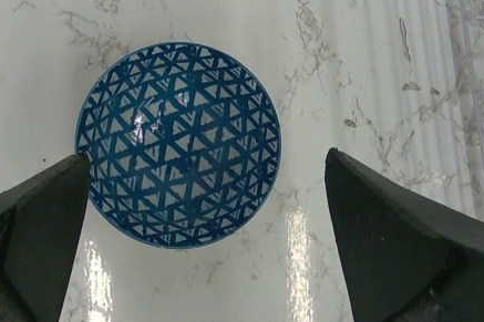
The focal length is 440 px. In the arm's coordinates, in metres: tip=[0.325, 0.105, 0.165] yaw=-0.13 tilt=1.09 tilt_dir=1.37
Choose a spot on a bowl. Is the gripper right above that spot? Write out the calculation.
Bowl: pixel (178, 143)
Where the gripper would land: (179, 179)
Offset right in the picture ≈ 0.000 m
Offset up in the picture ≈ 0.025 m
Picture right, in the arm's axes = (cos(yaw), sin(yaw)) = (cos(-0.13), sin(-0.13)) = (0.992, -0.130)
Picture up, in the arm's axes = (-sin(yaw), cos(yaw)) = (0.130, 0.992)
Move = offset right × picture right + offset up × picture up = 0.000 × (0.992, -0.130) + 0.025 × (0.130, 0.992) = (0.003, 0.025) m
Goal = tip + move = (0.325, 0.105) + (0.003, 0.025) = (0.328, 0.130) m
Distance to move = √(0.003² + 0.025²) = 0.025 m
Lined up (within 0.02 m)? 0.025 ≥ 0.02, so no
